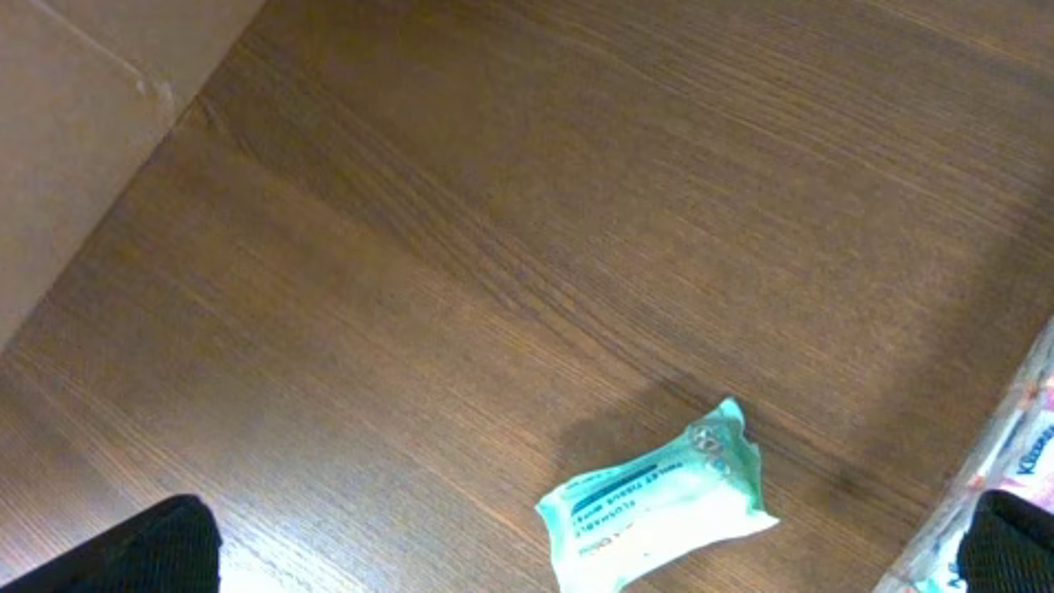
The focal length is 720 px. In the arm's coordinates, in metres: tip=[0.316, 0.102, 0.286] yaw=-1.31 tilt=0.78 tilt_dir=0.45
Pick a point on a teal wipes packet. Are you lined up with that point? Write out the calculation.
Teal wipes packet: at (651, 523)
Going straight down, the gripper lands at: (711, 517)
Gap right in the picture ~ -0.029 m
Gap up in the picture ~ -0.003 m
Picture right, in the arm's axes = (cos(yaw), sin(yaw)) = (cos(-1.31), sin(-1.31)) = (0.258, -0.966)
Picture up, in the arm's axes = (-sin(yaw), cos(yaw)) = (0.966, 0.258)
Move = gap right * picture right + gap up * picture up = -0.029 * (0.258, -0.966) + (-0.003) * (0.966, 0.258) = (-0.010, 0.027) m
Target = tip + move = (0.316, 0.102) + (-0.010, 0.027) = (0.306, 0.129) m
Length of the move = sqrt((-0.010)**2 + 0.027**2) = 0.029 m
Lined up (within 0.02 m)? 0.029 >= 0.02, so no
